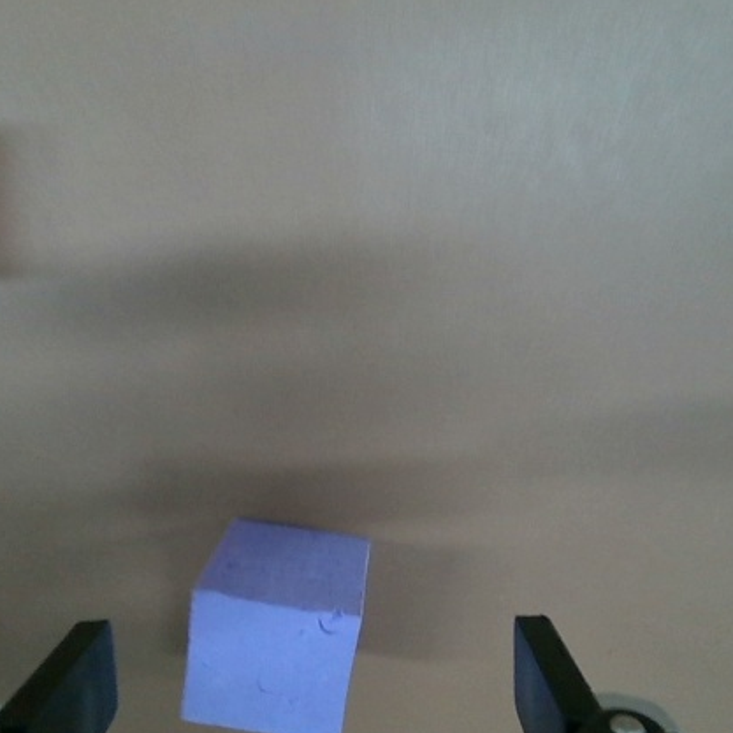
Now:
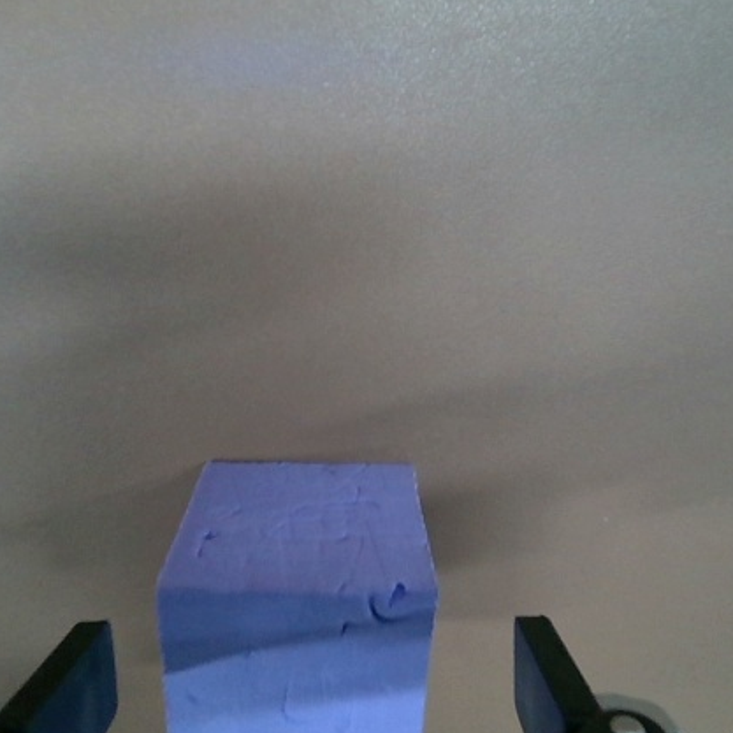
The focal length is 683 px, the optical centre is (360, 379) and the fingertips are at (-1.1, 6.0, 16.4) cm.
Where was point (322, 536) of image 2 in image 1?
[299, 576]
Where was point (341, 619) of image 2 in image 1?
[300, 628]
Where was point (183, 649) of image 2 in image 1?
[203, 632]
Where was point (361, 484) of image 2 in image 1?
[331, 547]
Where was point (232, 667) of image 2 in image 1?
[232, 648]
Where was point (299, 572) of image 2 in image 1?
[280, 595]
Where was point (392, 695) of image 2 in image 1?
[326, 683]
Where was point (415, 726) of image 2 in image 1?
[339, 707]
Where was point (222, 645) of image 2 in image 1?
[227, 634]
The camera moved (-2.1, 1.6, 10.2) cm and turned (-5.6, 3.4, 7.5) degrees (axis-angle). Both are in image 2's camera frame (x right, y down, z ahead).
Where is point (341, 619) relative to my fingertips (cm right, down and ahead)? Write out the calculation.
Match in image 1: (300, 628)
Lens distortion: small
Without the rotation = (300, 628) rotated by (5.6, -3.4, -7.5) degrees = (289, 564)
Disparity in y = 564 - 619 = -55 px
Pixels from centre = 564 - 379 = 185 px
Depth = (focal length * move down - pixels from centre * move ahead) / disparity = (683 * 1.6 - 185 * 10.2) / (-55) = (1092.8 - 1887) / (-55) = -794.2 / (-55) = 14.4 cm
Right of the camera = (x - centre x) * depth / focal length = (341 - 360) * 14.4 / 683 = -0.4 cm
Down from the camera = (y - centre y) * depth / focal length = (619 - 379) * 14.4 / 683 = 5.1 cm
Offset = (right, down, depth) - fingertips = (-0.4, 5.1, 14.4) - (-1.1, 6.0, 16.4) = (0.7, -0.9, -2.0) cm
Is that point where the fingertips would close? maybe
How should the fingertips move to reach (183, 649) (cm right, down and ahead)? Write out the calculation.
Match in image 1: (203, 632)
Lens distortion: small
Without the rotation = (203, 632) rotated by (5.6, -3.4, -7.5) degrees = (195, 582)
Disparity in y = 582 - 649 = -67 px
Pixels from centre = 582 - 379 = 203 px
Depth = (focal length * move down - pixels from centre * move ahead) / disparity = (683 * 1.6 - 203 * 10.2) / (-67) = (1092.8 - 2070.6) / (-67) = -977.8 / (-67) = 14.6 cm
Right of the camera = (x - centre x) * depth / focal length = (183 - 360) * 14.6 / 683 = -3.8 cm
Down from the camera = (y - centre y) * depth / focal length = (649 - 379) * 14.6 / 683 = 5.8 cm
Offset = (right, down, depth) - fingertips = (-3.8, 5.8, 14.6) - (-1.1, 6.0, 16.4) = (-2.7, -0.2, -1.8) cm
Is that point where the fingertips would close? maybe
